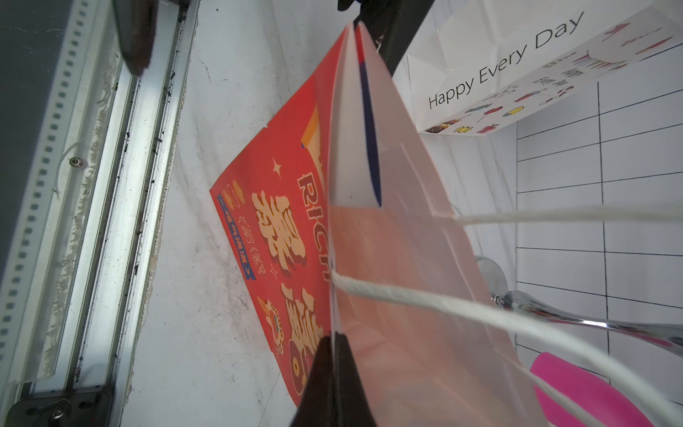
Operator: whats the distance to the white bag at (511, 55) from the gripper fingers
A. 21 cm
B. 11 cm
C. 74 cm
D. 39 cm
Robot: D. 39 cm
